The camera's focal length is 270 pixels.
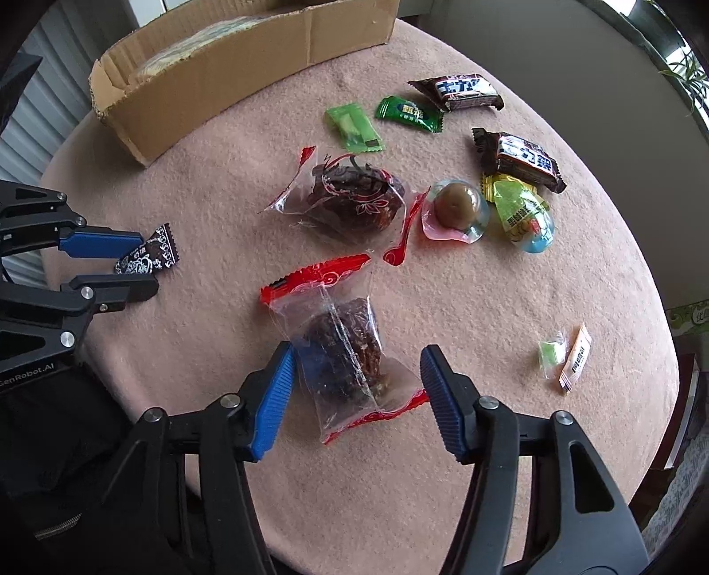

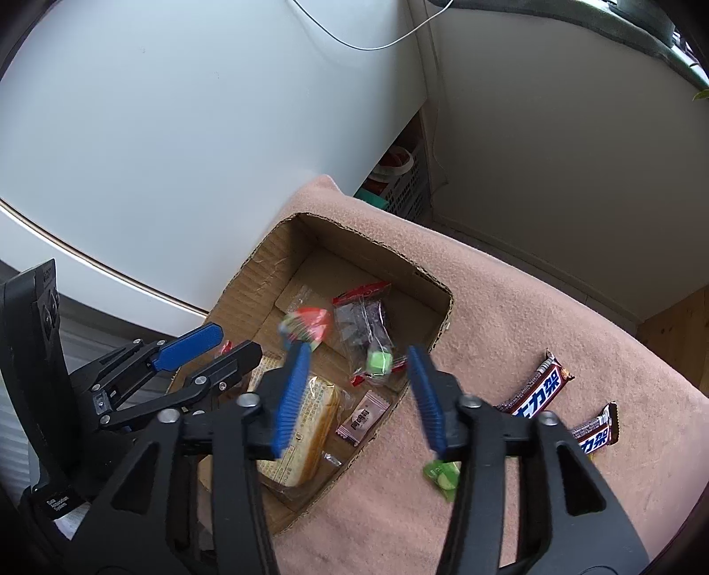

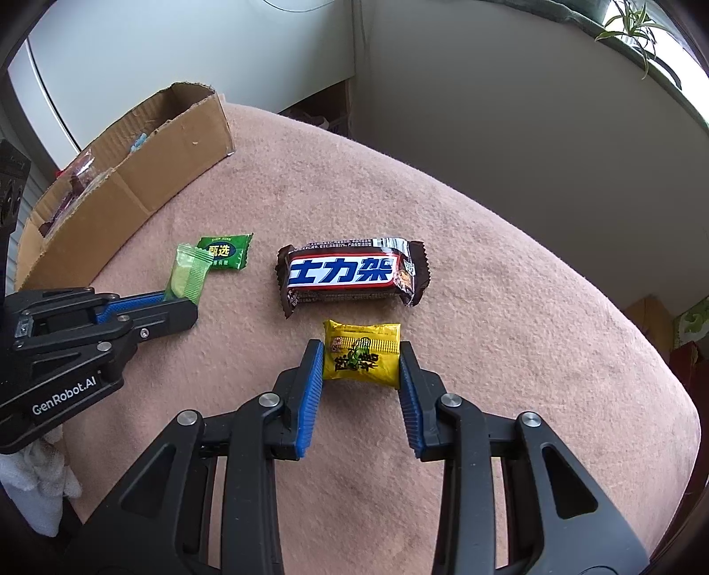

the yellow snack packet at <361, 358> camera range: 0.108 m
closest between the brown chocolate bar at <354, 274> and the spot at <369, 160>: the brown chocolate bar at <354, 274>
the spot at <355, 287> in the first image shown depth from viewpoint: 0.122 m
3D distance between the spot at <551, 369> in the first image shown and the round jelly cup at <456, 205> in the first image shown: 0.122 m
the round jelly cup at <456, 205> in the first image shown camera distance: 0.139 m
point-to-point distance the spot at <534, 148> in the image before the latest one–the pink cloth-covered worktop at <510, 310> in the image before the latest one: 0.490 m
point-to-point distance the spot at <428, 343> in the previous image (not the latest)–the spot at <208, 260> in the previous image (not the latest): 0.253 m
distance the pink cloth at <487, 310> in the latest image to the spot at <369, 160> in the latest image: 0.136 m
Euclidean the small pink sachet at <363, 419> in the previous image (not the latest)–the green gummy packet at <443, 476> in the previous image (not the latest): 0.086 m
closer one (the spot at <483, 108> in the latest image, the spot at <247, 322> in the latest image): the spot at <247, 322> in the latest image
